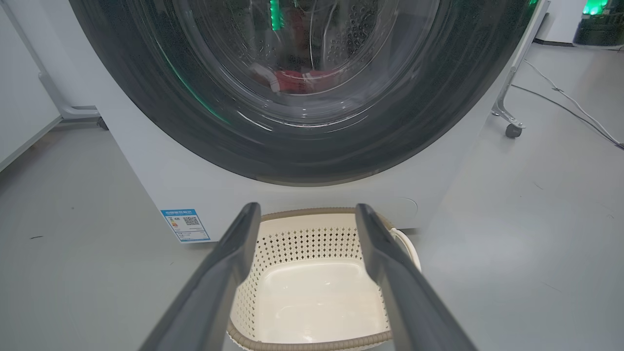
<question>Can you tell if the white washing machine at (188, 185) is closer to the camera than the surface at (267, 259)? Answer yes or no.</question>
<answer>Yes.</answer>
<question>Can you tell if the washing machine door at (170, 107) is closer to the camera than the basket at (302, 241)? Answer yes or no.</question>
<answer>Yes.</answer>
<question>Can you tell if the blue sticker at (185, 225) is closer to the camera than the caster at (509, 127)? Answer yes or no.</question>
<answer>Yes.</answer>
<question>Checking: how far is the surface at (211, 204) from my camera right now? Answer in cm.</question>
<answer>42.4 centimetres.</answer>
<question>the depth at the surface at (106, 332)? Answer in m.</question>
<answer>0.394 metres.</answer>
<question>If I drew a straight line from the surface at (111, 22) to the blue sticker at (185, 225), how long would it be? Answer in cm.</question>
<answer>34.3 centimetres.</answer>
